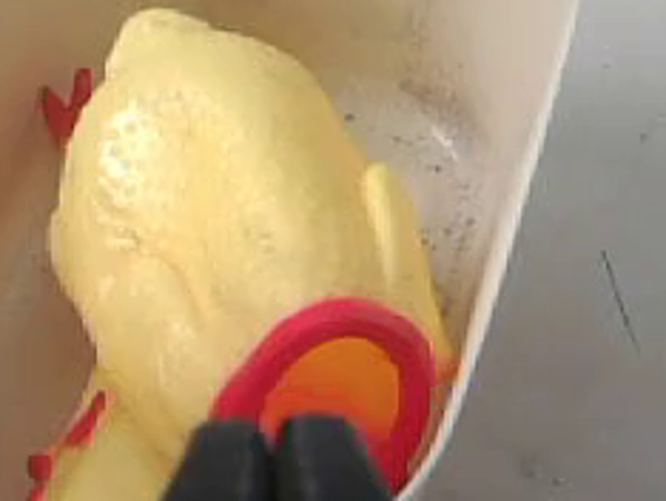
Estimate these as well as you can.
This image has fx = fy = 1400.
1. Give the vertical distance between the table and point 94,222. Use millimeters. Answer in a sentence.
Measured up from the table, point 94,222 is at 117 mm.
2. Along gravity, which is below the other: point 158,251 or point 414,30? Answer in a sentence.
Of point 158,251 and point 414,30, point 414,30 is lower.
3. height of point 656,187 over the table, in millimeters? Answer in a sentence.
Measured up from the table, point 656,187 is at 0 mm.
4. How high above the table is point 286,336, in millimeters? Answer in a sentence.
Point 286,336 is 147 mm above the table.
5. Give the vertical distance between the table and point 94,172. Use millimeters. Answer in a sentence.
Measured up from the table, point 94,172 is at 122 mm.
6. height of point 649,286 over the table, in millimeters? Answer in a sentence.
Measured up from the table, point 649,286 is at 0 mm.
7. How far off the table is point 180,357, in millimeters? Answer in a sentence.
Relative to the table, the height of point 180,357 is 125 mm.
